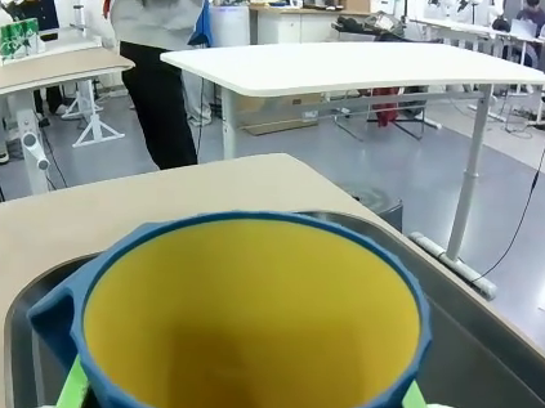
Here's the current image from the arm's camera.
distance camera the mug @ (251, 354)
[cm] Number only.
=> 14.5
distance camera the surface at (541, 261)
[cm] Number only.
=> 188.8
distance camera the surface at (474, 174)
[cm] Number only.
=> 173.5
